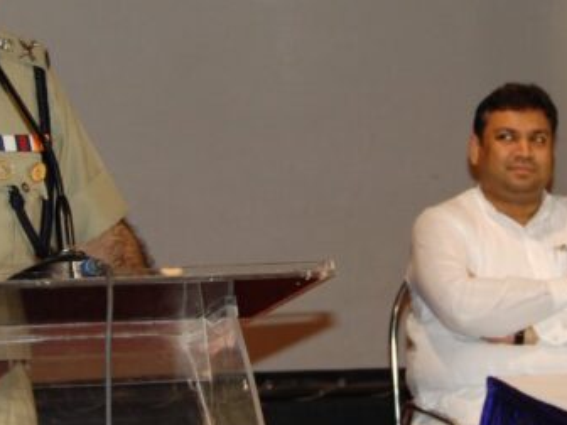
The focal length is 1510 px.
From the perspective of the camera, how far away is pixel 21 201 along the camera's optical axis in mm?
2792

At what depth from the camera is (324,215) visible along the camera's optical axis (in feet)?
20.8

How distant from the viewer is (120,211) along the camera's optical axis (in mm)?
3020

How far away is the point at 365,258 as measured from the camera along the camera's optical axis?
6.38 meters

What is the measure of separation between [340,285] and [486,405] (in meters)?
2.70

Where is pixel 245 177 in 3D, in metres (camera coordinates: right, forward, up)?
(-0.16, 6.24, 0.14)

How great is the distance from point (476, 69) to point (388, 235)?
0.81 m

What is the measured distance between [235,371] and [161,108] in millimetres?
4057

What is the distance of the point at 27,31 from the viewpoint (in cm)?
596

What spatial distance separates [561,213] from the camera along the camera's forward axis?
472 cm

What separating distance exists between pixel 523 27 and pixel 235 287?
4601 mm

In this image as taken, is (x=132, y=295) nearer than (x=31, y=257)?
Yes

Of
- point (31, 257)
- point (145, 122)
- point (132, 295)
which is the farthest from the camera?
point (145, 122)

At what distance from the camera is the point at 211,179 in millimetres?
6197

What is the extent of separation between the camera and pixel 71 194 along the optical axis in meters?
2.96

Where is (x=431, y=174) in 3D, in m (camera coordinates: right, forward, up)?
(0.63, 6.44, 0.16)

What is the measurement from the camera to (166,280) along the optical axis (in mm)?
2102

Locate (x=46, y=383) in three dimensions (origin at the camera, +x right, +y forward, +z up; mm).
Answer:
(-329, 2105, -237)

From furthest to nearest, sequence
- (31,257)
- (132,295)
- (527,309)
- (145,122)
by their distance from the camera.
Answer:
(145,122) → (527,309) → (31,257) → (132,295)

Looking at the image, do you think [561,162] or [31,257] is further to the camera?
[561,162]

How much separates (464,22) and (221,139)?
3.88 feet

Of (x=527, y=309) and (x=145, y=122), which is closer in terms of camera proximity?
(x=527, y=309)

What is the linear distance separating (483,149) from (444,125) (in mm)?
1755
